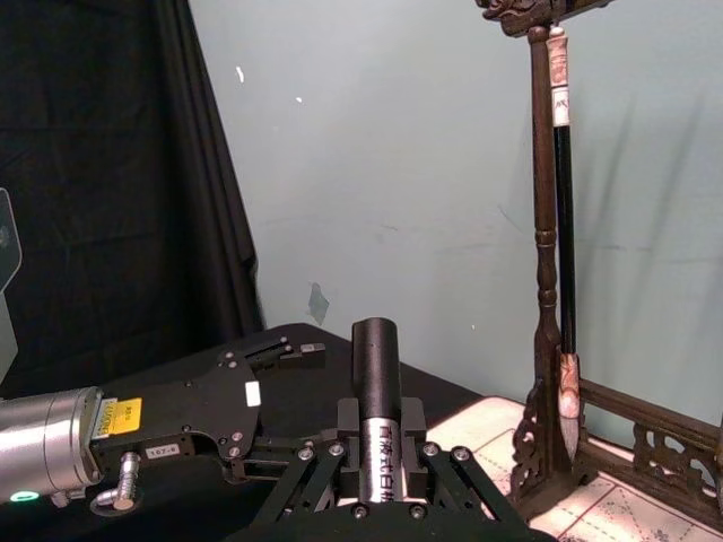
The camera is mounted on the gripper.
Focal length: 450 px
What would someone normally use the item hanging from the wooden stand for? Calligraphy or ink painting
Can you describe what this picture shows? A robot gripper holds a dark cylindrical object with a white label, with another robot arm to the left and a brush hanging from a carved wooden stand on the right.
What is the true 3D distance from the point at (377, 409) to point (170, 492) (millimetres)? 340 mm
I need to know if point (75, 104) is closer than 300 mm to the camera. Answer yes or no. No
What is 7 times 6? 42
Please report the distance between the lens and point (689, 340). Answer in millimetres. 328 mm
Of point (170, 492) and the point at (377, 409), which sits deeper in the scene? Point (170, 492)
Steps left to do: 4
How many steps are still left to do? There are 4 steps left to do.
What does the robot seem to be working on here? Handling calligraphy supplies, perhaps ink
